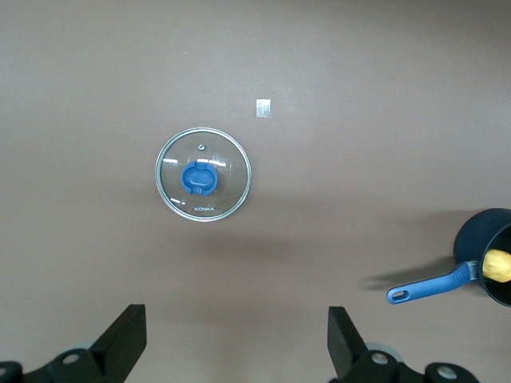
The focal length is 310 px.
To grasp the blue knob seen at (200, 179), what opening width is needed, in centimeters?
My estimate is 6 cm.
